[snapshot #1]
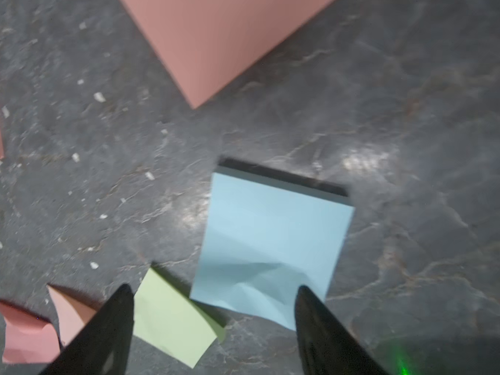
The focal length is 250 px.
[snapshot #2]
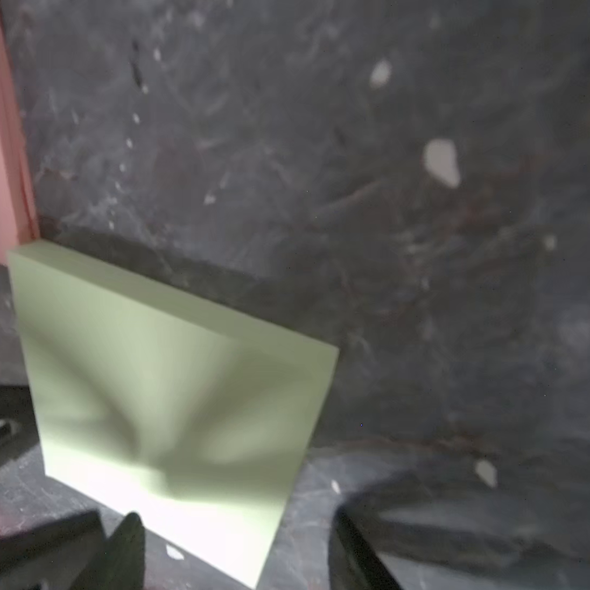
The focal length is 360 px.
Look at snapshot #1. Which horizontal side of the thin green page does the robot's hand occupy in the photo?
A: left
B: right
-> B
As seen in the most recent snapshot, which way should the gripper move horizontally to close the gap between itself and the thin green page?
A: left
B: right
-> A
